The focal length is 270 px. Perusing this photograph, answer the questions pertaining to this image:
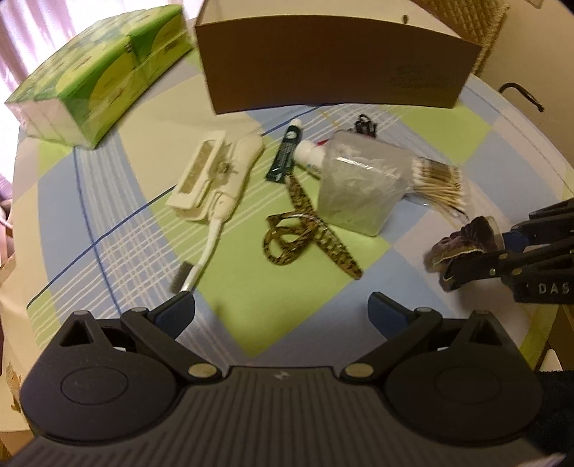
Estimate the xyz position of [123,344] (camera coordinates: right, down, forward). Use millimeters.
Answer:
(-58, 42, 79)

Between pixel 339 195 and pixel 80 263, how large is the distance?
0.257 meters

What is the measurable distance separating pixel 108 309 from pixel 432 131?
1.359 ft

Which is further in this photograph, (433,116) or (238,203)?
(433,116)

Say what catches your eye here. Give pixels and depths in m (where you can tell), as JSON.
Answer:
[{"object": "clear plastic box", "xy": [362, 183]}, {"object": "leopard hair clip", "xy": [305, 234], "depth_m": 0.219}, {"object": "green tissue pack", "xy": [96, 72], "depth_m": 0.224}, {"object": "brown cardboard box", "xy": [333, 60], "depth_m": 0.246}, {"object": "checked tablecloth", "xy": [250, 323], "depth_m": 0.197}]

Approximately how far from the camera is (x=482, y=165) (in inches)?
10.52

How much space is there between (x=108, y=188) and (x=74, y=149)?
12.5 centimetres

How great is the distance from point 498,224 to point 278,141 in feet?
0.881

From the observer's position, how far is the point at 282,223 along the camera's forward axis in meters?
0.234

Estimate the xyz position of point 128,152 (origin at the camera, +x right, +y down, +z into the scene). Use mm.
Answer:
(-188, -92, 276)

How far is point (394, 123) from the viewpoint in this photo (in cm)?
29.4

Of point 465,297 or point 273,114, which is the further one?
point 273,114

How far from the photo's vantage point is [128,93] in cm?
29.4

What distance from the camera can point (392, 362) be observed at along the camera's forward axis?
0.063m

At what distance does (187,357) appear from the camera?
66mm

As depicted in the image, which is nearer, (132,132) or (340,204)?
(340,204)

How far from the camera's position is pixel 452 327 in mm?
77

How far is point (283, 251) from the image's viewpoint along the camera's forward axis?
0.703 ft
